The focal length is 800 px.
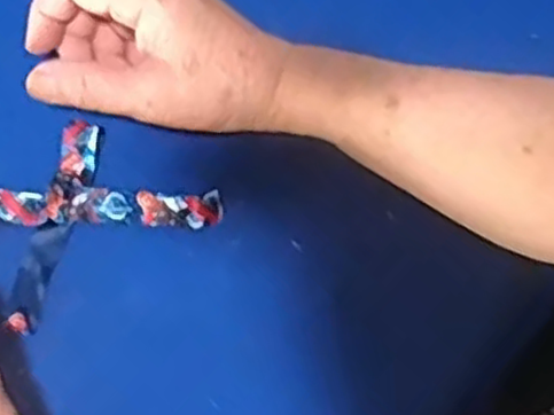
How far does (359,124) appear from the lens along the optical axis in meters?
0.41

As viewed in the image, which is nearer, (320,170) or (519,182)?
(519,182)

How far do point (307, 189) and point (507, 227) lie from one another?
0.11 m

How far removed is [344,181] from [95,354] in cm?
16.6

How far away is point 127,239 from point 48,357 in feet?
0.25

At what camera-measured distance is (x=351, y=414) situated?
434 millimetres

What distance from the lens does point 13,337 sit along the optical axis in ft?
1.40

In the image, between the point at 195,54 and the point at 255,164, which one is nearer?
the point at 195,54

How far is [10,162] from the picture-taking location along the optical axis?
18.19 inches

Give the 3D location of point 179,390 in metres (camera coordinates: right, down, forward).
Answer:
(-0.052, 0.097, 0.425)

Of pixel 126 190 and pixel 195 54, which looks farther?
pixel 126 190

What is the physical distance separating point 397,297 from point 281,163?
10.1 cm

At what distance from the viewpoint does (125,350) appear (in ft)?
1.41

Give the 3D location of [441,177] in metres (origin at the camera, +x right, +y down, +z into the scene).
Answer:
(0.085, -0.016, 0.417)

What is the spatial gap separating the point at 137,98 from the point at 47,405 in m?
0.17

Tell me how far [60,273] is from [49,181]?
0.175 feet

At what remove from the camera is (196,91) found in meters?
0.41

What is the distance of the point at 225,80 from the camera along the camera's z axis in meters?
0.41

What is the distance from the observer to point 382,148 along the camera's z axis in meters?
0.42

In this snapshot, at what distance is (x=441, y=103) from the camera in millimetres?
402

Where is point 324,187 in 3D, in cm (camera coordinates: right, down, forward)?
(2.7, -1.1, 45.5)
